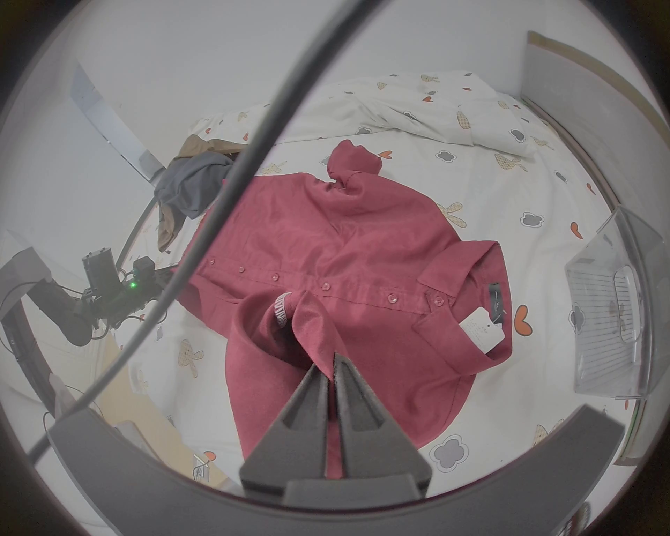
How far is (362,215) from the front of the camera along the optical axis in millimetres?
274

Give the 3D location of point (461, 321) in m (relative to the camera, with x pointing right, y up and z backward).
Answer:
(0.156, -0.066, -0.190)

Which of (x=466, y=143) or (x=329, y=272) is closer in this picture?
(x=329, y=272)

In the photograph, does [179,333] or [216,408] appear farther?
[179,333]

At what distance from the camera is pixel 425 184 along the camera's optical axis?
0.305 m

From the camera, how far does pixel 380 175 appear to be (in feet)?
1.130

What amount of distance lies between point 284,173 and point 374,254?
360mm

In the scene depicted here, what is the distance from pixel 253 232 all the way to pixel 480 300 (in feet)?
1.326

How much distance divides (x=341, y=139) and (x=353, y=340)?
0.519 m

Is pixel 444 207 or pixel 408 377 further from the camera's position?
pixel 444 207

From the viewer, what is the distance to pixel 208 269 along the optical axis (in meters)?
0.354

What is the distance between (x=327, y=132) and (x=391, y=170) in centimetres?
28.3

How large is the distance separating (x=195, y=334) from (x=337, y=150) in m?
0.444

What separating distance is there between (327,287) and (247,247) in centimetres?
19.9

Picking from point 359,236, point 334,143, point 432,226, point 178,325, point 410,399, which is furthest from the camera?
point 334,143

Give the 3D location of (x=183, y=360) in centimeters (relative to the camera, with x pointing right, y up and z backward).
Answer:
(-30.7, -18.7, -27.4)

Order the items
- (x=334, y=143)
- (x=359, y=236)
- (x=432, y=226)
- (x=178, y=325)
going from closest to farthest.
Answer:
(x=432, y=226)
(x=359, y=236)
(x=178, y=325)
(x=334, y=143)

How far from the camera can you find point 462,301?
7.84 inches

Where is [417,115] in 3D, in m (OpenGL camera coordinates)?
(0.206, 0.380, -0.342)

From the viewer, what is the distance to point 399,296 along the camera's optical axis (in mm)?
226

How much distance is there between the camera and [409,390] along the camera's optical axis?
0.574 feet

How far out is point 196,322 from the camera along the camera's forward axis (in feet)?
0.991

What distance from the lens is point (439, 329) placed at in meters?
0.187
